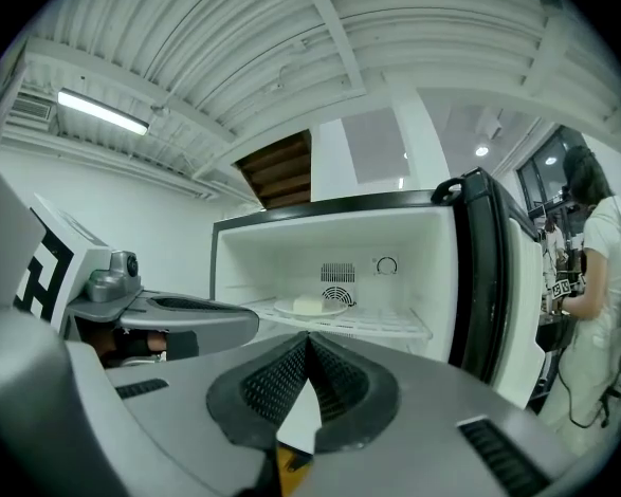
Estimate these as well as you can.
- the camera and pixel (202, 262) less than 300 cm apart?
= No
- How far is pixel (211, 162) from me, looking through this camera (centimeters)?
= 262.3
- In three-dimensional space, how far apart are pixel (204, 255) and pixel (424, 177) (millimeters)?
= 4928
